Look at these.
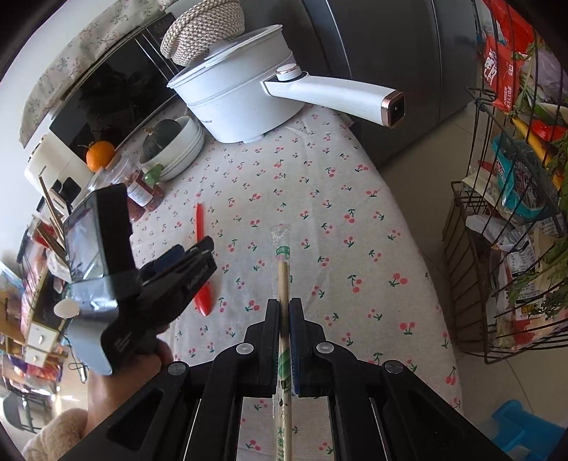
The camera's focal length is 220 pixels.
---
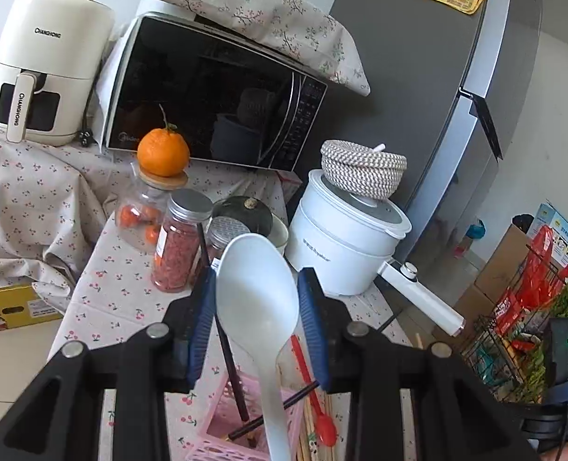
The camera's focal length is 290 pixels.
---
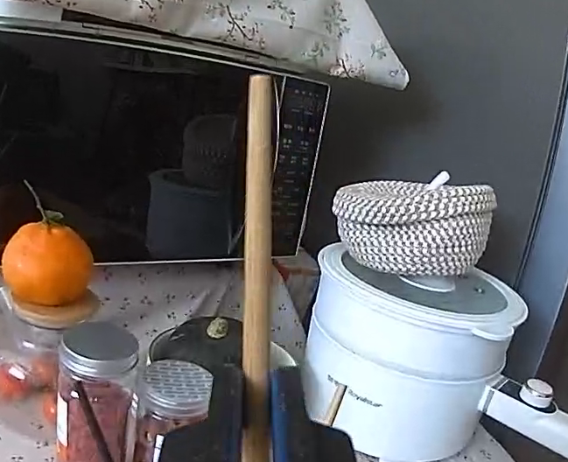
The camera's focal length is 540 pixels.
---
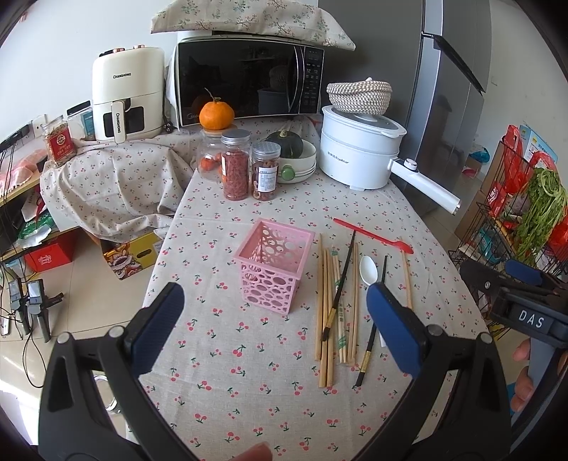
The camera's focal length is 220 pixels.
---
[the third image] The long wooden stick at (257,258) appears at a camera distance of 14cm.
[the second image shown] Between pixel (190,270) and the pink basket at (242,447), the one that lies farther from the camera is pixel (190,270).
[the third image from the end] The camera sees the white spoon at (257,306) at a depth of 13cm.
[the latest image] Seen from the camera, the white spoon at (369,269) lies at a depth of 34cm.
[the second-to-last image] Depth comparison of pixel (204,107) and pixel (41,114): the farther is pixel (204,107).
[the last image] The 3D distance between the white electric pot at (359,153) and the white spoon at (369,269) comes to 28cm.
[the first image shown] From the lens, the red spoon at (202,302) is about 25cm away.
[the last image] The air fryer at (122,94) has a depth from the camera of 41cm.
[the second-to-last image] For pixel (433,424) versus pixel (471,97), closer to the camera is pixel (433,424).
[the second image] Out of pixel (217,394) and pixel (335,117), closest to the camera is pixel (217,394).
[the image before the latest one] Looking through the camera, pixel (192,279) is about 70cm away.
